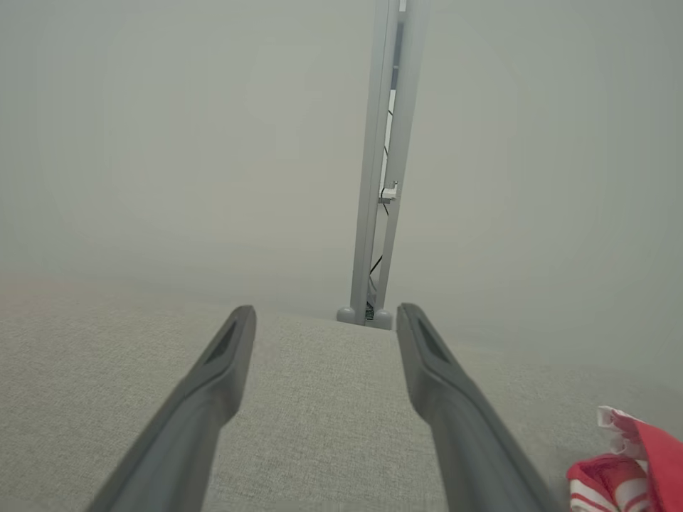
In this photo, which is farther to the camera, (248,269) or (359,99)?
(248,269)

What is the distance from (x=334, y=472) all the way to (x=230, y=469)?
0.068 metres

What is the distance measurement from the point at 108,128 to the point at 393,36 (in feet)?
1.709

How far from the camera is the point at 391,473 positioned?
9.20 inches

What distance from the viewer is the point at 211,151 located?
2.015 feet

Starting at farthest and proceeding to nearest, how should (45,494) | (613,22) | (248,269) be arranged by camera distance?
(248,269)
(613,22)
(45,494)

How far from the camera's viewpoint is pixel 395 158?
1.929 ft

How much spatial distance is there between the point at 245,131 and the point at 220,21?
17.0 centimetres

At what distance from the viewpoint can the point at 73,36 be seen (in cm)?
54.6

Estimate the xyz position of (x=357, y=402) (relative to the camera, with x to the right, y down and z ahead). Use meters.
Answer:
(0.013, 0.122, 0.293)

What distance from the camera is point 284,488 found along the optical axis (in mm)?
216

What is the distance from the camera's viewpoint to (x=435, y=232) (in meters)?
0.625

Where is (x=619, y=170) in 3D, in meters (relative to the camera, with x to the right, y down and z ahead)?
(0.414, -0.128, 0.536)

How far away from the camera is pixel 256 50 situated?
0.546 meters

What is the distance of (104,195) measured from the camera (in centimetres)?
66.5

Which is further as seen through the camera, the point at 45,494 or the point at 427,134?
the point at 427,134

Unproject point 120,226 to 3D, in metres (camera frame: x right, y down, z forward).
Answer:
(-0.455, -0.061, 0.691)

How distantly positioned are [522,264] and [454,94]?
0.305 m

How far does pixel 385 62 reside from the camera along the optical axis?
20.80 inches

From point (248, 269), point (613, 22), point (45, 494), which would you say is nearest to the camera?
point (45, 494)

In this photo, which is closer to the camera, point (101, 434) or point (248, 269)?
point (101, 434)

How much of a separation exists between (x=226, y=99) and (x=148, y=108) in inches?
5.81

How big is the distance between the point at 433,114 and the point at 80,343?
21.99 inches
